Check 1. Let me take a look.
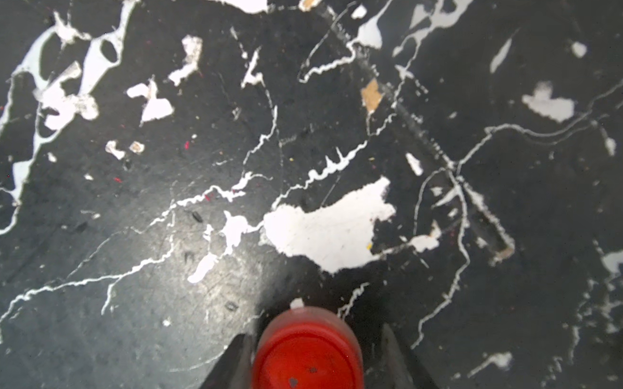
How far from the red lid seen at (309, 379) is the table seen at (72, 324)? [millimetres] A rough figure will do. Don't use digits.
Eighty-two millimetres

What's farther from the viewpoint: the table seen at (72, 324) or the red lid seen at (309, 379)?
The table

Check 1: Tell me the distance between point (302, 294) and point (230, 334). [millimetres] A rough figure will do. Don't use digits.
Twenty-seven millimetres

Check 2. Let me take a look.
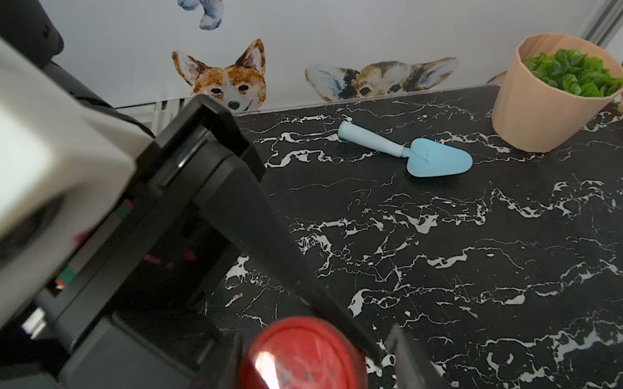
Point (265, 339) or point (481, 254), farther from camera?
Point (481, 254)

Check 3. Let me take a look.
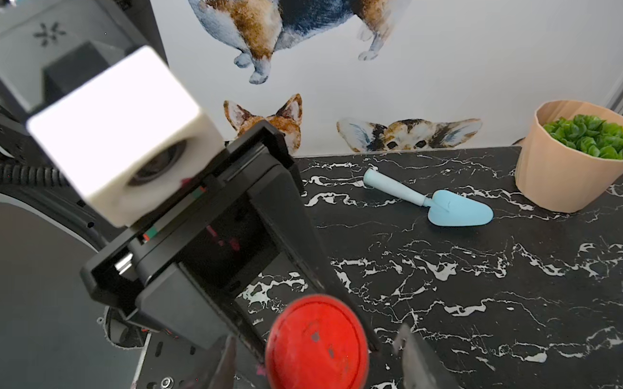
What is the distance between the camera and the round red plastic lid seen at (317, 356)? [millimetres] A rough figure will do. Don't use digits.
One hundred one millimetres

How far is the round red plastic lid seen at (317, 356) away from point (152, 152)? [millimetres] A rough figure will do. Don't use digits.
Seventy-two millimetres

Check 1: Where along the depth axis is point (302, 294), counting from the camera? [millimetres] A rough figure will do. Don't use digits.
One hundred five millimetres

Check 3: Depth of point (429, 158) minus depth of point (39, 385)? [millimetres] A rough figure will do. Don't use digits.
Two hundred six millimetres

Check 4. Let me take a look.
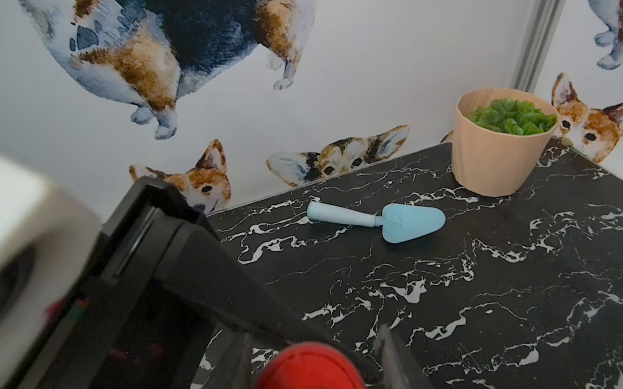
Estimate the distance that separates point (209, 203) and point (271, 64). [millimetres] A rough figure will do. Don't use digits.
Two hundred sixty-one millimetres

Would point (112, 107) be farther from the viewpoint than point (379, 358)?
Yes

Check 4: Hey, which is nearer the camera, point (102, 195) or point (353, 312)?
Point (353, 312)

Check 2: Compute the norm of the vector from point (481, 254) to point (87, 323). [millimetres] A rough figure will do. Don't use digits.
Four hundred twenty-three millimetres

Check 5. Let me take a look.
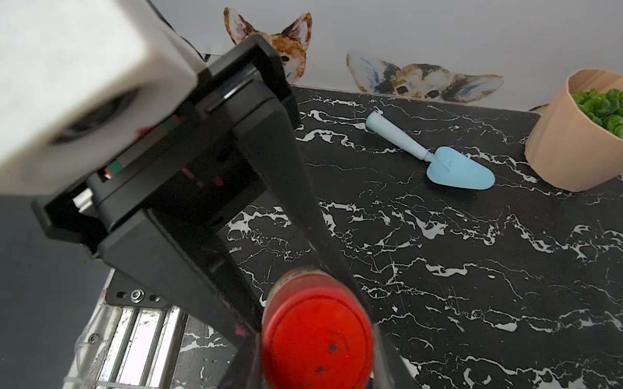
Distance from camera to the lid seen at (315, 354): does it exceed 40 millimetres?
Yes

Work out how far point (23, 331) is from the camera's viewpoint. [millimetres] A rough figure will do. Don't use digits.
Three hundred forty-four millimetres

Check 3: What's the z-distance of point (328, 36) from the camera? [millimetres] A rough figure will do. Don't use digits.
Four hundred ninety-four millimetres

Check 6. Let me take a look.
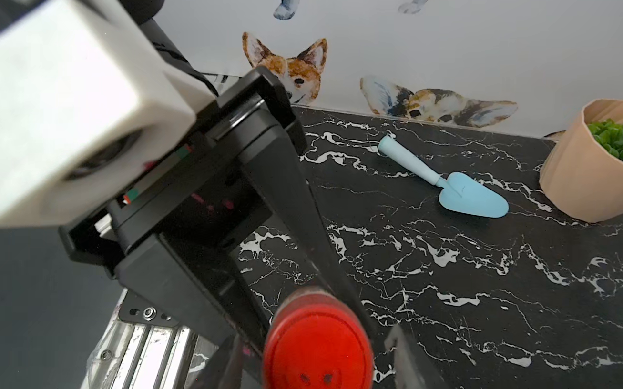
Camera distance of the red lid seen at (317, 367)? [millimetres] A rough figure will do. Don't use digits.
Ninety millimetres

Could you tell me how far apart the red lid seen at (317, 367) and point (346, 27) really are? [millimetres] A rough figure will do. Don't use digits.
Four hundred ninety-six millimetres

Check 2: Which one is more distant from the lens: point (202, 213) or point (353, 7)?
Point (353, 7)

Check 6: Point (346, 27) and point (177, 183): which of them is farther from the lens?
Point (346, 27)

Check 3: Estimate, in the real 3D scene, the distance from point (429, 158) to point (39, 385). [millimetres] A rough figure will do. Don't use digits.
Six hundred nineteen millimetres

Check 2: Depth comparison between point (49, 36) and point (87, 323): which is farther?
Point (49, 36)

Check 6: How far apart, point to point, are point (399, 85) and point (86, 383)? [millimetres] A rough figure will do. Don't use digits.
Five hundred seventy millimetres

